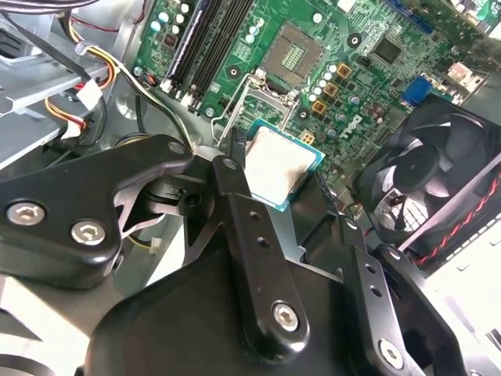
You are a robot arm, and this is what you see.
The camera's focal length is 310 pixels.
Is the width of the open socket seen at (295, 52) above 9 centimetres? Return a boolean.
False
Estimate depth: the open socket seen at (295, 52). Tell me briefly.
26.6 centimetres from the camera.
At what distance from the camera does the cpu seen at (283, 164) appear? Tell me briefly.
The cpu seen at (283, 164) sits about 14.9 centimetres away.
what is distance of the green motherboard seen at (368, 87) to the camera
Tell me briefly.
Looks like 28.1 centimetres.
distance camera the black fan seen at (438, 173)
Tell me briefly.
Approximately 19.4 centimetres.
